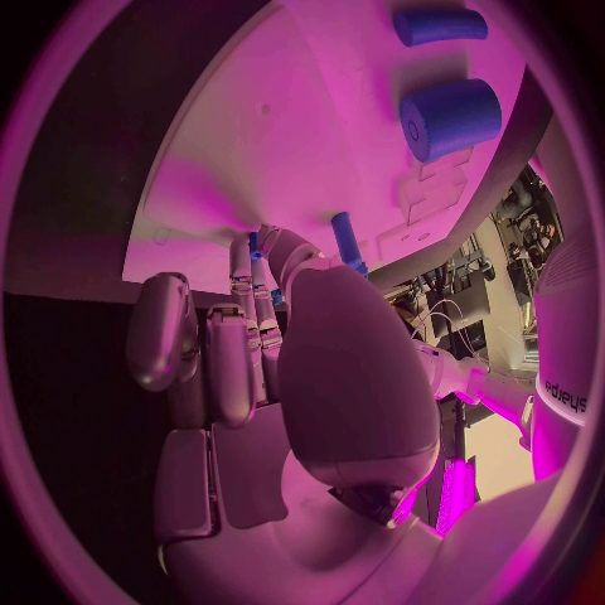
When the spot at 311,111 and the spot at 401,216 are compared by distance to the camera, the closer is the spot at 311,111.
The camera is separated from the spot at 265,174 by ten centimetres.
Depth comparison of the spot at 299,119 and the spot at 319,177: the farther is the spot at 319,177.
